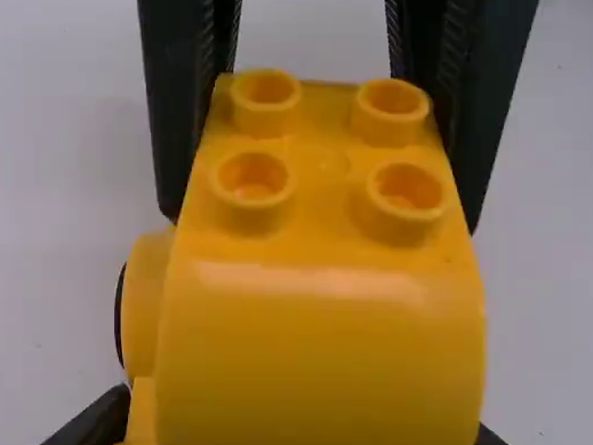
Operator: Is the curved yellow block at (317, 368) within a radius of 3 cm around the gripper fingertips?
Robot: No
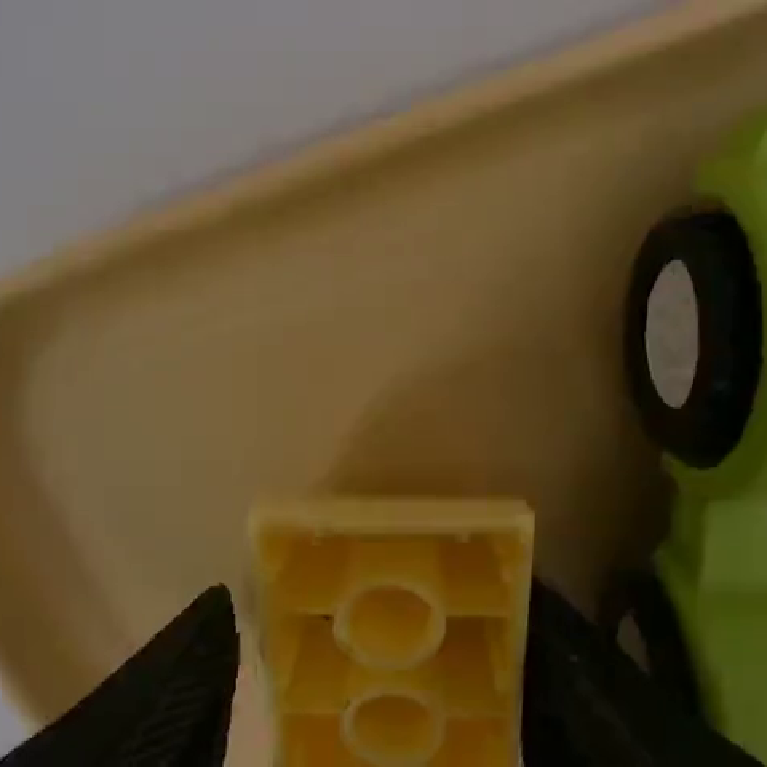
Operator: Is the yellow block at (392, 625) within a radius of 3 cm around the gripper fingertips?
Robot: Yes
